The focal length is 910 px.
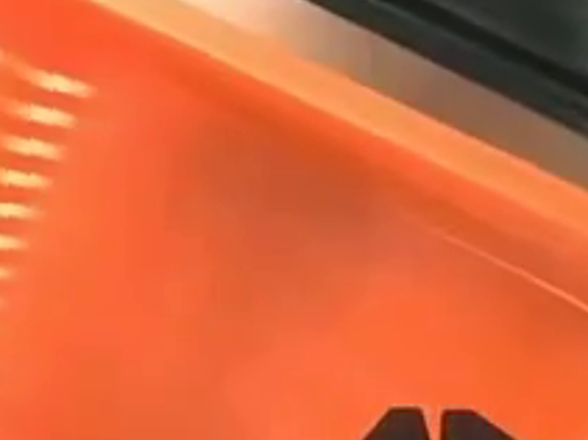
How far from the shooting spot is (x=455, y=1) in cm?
21.4

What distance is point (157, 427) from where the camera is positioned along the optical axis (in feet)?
0.703

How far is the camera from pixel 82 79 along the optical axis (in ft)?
0.663

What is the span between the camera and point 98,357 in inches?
8.61

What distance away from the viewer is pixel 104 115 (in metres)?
0.211

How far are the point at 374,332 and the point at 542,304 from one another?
3.8 cm

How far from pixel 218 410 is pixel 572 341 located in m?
0.083

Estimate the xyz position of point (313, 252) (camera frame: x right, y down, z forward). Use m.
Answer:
(0.005, 0.008, 0.209)

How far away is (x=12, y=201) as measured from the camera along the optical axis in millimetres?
203

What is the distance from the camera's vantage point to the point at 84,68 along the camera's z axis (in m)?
0.201

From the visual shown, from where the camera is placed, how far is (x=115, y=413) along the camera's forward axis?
0.217m

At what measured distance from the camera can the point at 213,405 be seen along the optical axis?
0.695ft

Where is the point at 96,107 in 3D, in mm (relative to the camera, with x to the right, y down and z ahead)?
(-44, -25, 209)

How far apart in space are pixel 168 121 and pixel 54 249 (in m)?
0.041

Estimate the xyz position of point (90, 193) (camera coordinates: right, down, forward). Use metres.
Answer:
(-0.047, -0.006, 0.216)

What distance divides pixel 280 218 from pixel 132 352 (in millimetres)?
48

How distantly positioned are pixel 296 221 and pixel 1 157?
0.065 m
